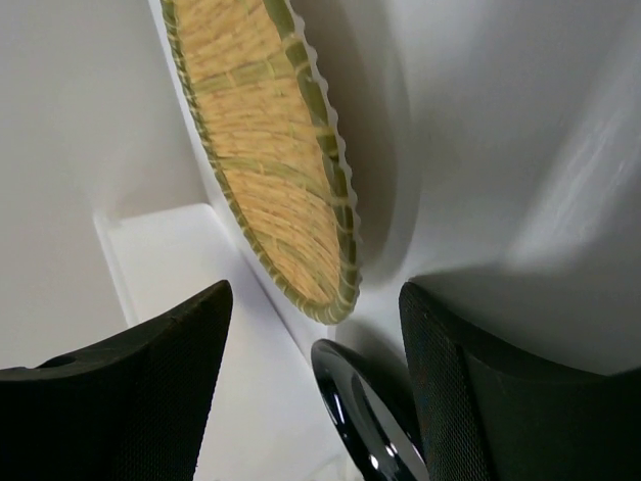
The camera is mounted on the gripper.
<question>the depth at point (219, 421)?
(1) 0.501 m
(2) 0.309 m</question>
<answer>(2)</answer>
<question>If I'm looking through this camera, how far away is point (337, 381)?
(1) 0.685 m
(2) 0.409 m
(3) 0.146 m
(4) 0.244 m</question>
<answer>(4)</answer>
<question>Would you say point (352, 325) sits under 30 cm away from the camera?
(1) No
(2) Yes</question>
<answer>(2)</answer>
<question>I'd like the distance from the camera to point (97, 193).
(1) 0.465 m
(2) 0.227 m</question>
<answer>(1)</answer>
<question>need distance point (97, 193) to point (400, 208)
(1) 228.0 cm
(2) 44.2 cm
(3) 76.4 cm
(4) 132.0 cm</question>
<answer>(2)</answer>
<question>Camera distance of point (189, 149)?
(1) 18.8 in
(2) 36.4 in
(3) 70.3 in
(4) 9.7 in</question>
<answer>(1)</answer>
